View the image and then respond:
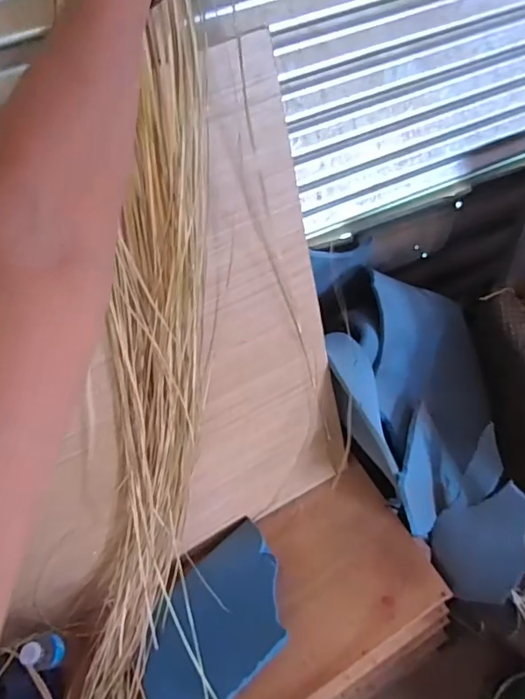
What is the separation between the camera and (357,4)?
61.5cm

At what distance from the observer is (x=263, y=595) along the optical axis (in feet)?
3.350

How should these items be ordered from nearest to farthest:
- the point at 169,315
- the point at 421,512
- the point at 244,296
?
1. the point at 169,315
2. the point at 244,296
3. the point at 421,512

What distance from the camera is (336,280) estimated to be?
1097mm

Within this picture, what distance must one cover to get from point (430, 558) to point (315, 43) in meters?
1.008

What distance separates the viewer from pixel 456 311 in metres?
1.263

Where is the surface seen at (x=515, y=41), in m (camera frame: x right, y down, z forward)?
(0.426, -0.523, 0.800)

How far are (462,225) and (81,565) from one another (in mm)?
1101

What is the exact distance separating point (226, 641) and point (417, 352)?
2.304 feet

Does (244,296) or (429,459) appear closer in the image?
(244,296)

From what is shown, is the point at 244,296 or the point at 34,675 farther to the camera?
the point at 34,675

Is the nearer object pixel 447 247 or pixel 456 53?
pixel 456 53

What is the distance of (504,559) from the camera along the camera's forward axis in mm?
1028

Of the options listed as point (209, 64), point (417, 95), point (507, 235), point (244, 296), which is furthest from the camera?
point (507, 235)

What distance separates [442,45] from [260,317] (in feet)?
1.696

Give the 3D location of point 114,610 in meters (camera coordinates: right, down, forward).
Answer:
(-0.278, 0.478, 0.949)

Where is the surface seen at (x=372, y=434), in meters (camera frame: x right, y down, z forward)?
(0.196, 0.146, 0.922)

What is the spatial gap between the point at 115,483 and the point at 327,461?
48.6 centimetres

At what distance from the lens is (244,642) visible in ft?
3.252

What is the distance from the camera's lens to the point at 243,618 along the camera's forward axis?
999 millimetres

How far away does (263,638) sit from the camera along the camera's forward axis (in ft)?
3.270

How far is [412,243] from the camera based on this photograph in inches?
45.80

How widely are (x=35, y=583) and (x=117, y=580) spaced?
14.3 centimetres
